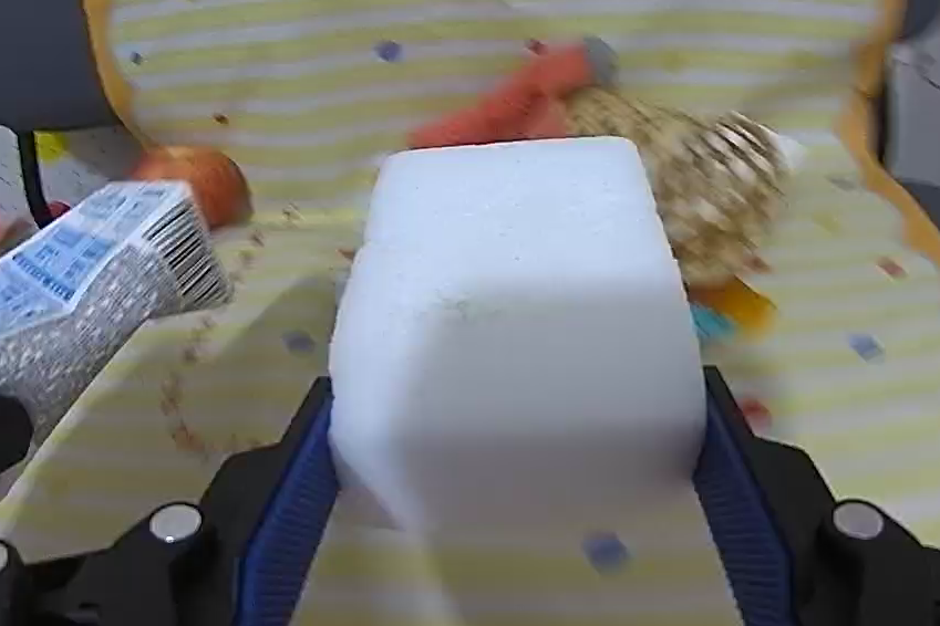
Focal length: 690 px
* **farthest of the woven bamboo basket at column 719, row 176 and the white foam block at column 514, row 298:** The woven bamboo basket.
* **the orange glove at column 525, row 104 depth:** 0.426 meters.
* **breadth of the white foam block at column 514, row 298:** 0.068 meters.
